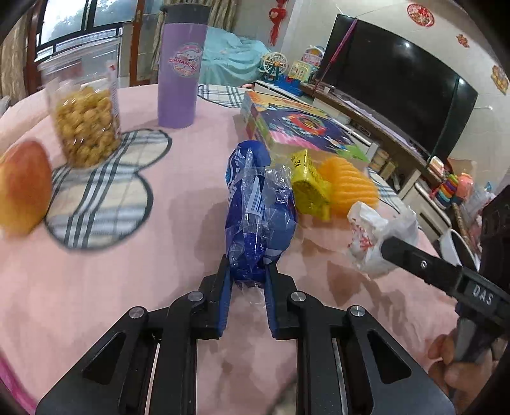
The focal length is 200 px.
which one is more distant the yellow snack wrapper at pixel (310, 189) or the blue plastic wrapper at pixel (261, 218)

yellow snack wrapper

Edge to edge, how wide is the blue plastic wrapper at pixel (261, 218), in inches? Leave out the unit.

1.6

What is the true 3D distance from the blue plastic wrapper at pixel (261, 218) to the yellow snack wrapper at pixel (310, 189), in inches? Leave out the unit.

2.5

